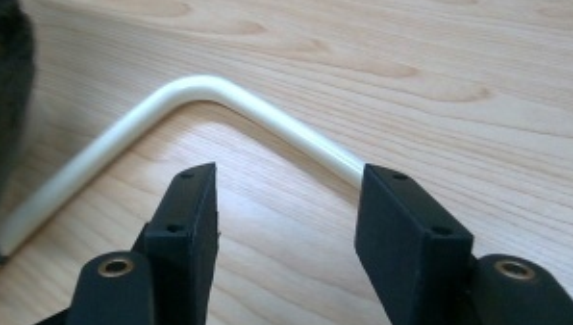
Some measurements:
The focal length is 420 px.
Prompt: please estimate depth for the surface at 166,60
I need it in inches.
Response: 9.0 inches.

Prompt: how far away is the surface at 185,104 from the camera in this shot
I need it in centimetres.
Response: Looks like 21.0 centimetres.

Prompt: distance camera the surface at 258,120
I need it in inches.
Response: I'd estimate 7.5 inches.

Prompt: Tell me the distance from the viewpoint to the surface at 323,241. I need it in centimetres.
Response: Maybe 16.9 centimetres.

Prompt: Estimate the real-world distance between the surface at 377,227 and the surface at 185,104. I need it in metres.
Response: About 0.144 metres, straight-line.

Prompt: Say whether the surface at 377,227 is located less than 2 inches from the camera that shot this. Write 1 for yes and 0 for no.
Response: 0

